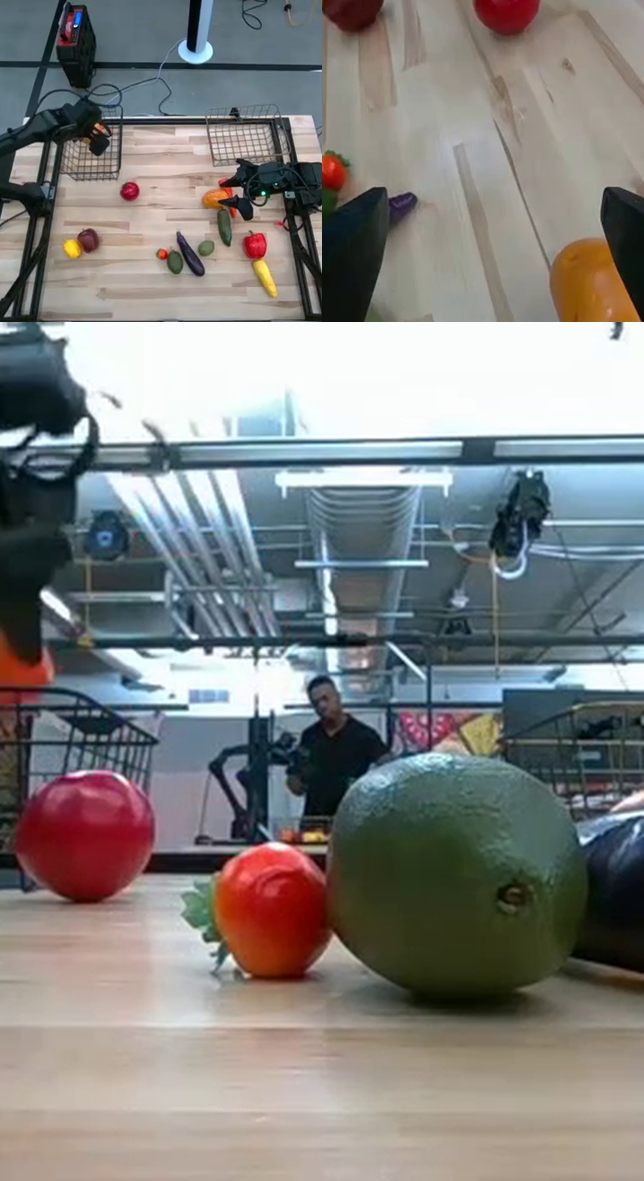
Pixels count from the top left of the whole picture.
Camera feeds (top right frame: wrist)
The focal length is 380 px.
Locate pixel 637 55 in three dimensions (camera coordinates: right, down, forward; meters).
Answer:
(0.139, -0.095, 0.345)

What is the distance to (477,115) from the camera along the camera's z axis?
360 mm

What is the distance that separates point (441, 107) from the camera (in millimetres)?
379

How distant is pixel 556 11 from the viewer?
408mm

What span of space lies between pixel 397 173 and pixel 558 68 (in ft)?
0.59

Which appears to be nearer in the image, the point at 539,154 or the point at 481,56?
the point at 539,154

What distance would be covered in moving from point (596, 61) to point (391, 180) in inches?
8.58

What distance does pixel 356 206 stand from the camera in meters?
0.09

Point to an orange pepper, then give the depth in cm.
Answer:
[599, 299], 20.0 cm

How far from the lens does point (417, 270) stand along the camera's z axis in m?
0.29

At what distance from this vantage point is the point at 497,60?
0.39m

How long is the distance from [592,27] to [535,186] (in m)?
0.18

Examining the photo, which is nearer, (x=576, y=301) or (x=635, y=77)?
(x=576, y=301)

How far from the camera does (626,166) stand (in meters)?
0.29

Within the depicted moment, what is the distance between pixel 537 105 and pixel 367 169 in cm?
17.0

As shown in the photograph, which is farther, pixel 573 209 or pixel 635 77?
pixel 635 77

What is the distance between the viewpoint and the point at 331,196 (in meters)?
0.33

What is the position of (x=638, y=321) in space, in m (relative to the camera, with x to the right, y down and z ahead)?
(0.074, 0.077, 0.188)
